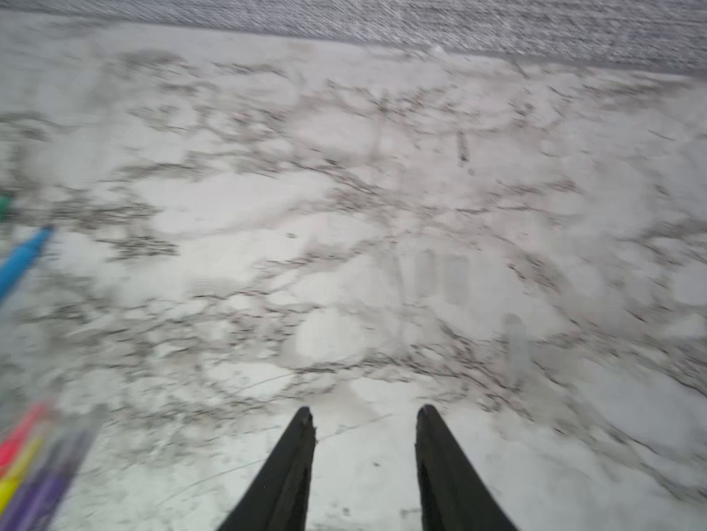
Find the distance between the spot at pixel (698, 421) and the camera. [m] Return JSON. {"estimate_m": 0.211}
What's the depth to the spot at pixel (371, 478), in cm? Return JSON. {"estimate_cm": 21.8}
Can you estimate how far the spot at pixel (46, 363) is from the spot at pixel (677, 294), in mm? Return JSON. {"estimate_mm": 547}
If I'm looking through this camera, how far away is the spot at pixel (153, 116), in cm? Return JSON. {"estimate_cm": 37.0}
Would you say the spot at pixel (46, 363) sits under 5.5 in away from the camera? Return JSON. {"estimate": false}
